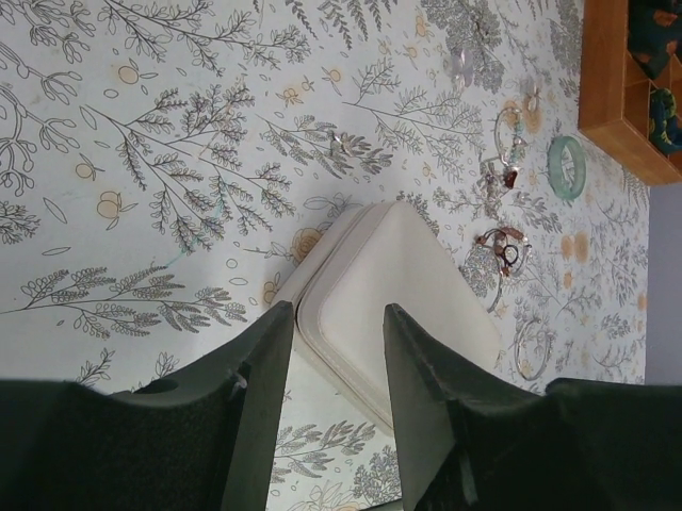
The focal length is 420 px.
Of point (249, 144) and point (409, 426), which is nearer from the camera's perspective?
point (409, 426)

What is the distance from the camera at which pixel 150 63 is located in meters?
0.21

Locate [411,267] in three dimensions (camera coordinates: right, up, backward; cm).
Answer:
(4.2, -0.4, -25.6)

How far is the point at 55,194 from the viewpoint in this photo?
0.619ft

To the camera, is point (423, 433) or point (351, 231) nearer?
point (423, 433)

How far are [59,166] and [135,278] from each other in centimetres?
6.2

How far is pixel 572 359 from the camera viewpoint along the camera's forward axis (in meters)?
0.50

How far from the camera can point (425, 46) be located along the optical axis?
344 millimetres

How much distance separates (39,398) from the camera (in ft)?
0.11

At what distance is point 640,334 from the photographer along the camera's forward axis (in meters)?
0.64

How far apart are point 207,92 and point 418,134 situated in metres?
0.17

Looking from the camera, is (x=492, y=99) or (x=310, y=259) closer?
(x=310, y=259)

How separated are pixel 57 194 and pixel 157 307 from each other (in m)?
0.07

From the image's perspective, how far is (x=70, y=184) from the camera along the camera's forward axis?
19.3 cm

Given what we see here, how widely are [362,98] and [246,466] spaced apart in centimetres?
27.2

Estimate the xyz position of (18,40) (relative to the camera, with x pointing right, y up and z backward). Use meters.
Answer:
(-0.144, 0.098, -0.182)

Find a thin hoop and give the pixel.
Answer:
(530, 346)

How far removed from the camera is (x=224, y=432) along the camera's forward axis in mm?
70
